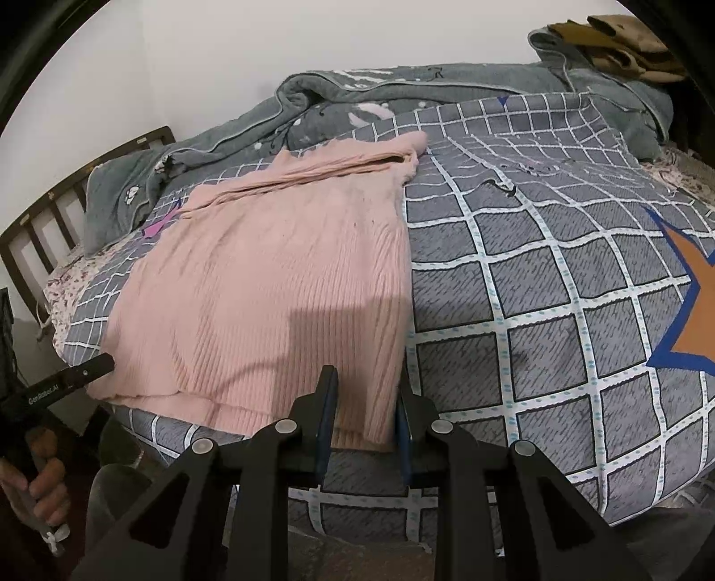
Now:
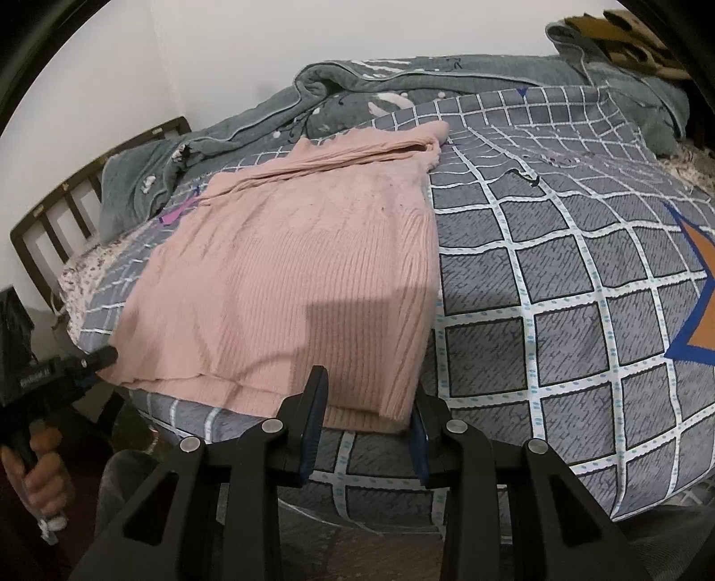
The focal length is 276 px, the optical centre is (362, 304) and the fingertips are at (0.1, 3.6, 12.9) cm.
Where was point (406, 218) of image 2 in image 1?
[379, 234]
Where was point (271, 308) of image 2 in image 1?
[247, 325]
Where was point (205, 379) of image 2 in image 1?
[183, 396]
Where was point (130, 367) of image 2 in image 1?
[113, 382]
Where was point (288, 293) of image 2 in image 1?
[263, 310]
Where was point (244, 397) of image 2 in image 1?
[221, 415]
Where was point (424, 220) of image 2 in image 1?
[396, 235]
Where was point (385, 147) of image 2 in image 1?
[363, 159]
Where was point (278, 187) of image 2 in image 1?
[256, 201]
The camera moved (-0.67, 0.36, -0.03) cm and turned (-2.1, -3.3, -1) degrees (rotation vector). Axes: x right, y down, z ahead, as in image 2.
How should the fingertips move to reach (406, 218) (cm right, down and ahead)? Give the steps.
Match in image 1: (379, 234)
Lens distortion: too large to triangulate
Estimated depth ≈ 14.2 cm
Right of the camera ≈ 2.4 cm
Down from the camera ≈ -4.6 cm
From the fingertips = (right, down, depth) - fingertips = (2.4, -4.6, 14.2) - (0.1, 3.6, 12.9) = (2.3, -8.2, 1.3) cm
Between the fingers? no
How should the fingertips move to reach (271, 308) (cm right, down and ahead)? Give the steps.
Match in image 1: (247, 325)
Lens distortion: small
Corrected for the turn = (247, 325) rotated by (2.1, 3.3, 1) degrees = (265, 313)
Disparity in x = 265 - 271 = -6 px, too small to triangulate
Estimated depth ≈ 14.9 cm
Right of the camera ≈ -5.1 cm
Down from the camera ≈ 0.2 cm
From the fingertips = (right, down, depth) - fingertips = (-5.1, 0.2, 14.9) - (0.1, 3.6, 12.9) = (-5.2, -3.4, 2.0) cm
Between the fingers? no
